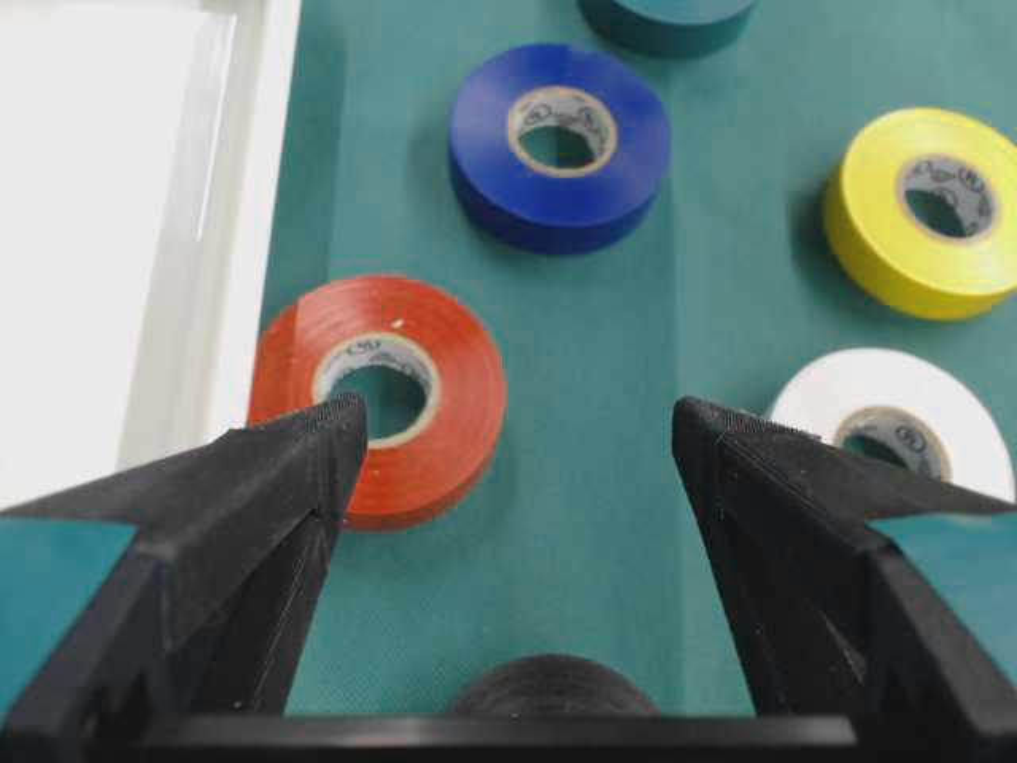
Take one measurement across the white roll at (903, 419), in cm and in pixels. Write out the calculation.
True size ≈ 3.0 cm
Edge pixels: (893, 451), (922, 360)
Size in pixels = √((922 − 893)² + (451 − 360)²) = 96 px
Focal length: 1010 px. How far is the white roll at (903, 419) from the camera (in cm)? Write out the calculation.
Depth = focal length × true size / size in pixels = 1010 × 3.0 / 96 = 31.6 cm
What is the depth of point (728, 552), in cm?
13.9
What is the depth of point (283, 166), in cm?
34.0
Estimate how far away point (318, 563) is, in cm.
14.3
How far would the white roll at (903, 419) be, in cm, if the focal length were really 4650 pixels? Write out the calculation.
Depth = focal length × true size / size in pixels = 4650 × 3.0 / 96 = 145.3 cm
